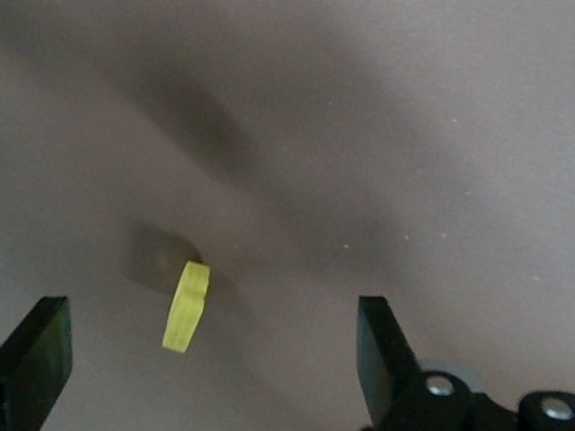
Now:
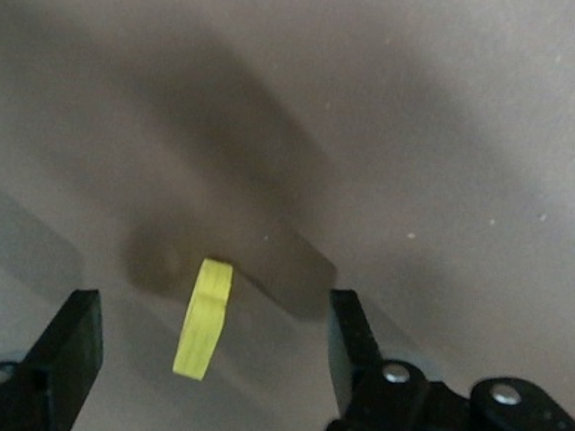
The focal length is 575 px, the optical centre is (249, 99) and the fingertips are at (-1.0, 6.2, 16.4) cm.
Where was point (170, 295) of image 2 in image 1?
[158, 287]
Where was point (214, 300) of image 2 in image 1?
[196, 293]
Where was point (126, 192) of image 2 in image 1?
[114, 191]
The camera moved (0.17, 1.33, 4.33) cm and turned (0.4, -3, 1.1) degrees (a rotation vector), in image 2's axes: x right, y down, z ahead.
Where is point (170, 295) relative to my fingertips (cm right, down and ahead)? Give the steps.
In image 1: (158, 287)
Lens distortion: small
With the camera's turn undone = (158, 287) rotated by (-0.4, 3, -1.1) degrees = (192, 292)
Disparity in x = 192 - 170 = 22 px
Pixels from centre = 192 - 249 = -57 px
Depth = (focal length * move right - pixels from centre * move ahead) / disparity = (575 * 0.17 - (-57) * 4.33) / 22 = (97.75 - (-246.81)) / 22 = 344.56 / 22 = 15.7 cm
Right of the camera = (x - centre x) * depth / focal length = (170 - 249) * 15.7 / 575 = -2.2 cm
Down from the camera = (y - centre y) * depth / focal length = (295 - 99) * 15.7 / 575 = 5.4 cm
Offset = (right, down, depth) - fingertips = (-2.2, 5.4, 15.7) - (-1.0, 6.2, 16.4) = (-1.2, -0.8, -0.7) cm
Would the fingertips close on that exact spot? yes
